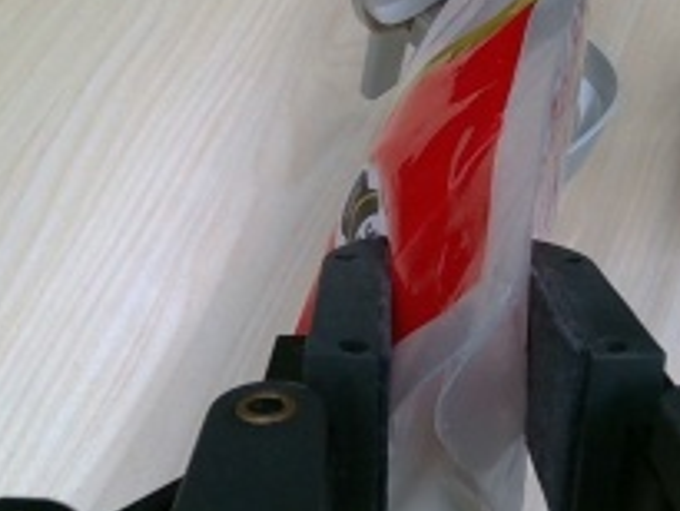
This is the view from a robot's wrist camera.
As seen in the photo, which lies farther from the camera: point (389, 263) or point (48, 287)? Point (48, 287)
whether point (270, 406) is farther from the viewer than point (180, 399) No
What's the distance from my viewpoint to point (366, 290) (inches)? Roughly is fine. 4 inches
